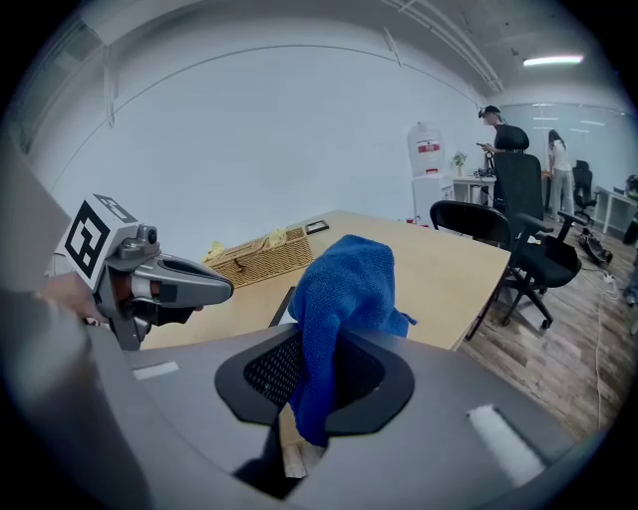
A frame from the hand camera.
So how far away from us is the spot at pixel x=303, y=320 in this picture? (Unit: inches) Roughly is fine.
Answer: 4 in
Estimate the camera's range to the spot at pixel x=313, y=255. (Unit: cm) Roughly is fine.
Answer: 50 cm
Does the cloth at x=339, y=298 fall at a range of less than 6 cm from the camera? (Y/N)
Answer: N
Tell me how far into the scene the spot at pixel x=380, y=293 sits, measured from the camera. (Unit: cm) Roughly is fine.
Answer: 10 cm
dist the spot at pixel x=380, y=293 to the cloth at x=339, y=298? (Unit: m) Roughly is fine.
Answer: 0.03 m
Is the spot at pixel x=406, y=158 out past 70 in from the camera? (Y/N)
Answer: N
